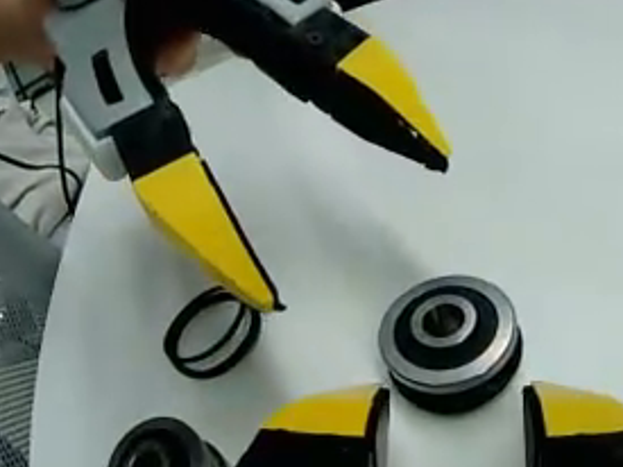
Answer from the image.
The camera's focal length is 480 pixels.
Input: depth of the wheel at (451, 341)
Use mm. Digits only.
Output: 130
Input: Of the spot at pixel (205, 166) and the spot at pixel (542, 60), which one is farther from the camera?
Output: spot at pixel (542, 60)
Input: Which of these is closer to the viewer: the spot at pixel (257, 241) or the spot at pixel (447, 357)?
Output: spot at pixel (447, 357)
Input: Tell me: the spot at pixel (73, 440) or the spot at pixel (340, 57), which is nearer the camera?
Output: spot at pixel (340, 57)
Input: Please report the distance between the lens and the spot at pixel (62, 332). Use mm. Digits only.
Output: 241
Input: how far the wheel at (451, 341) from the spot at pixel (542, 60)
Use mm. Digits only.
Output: 245
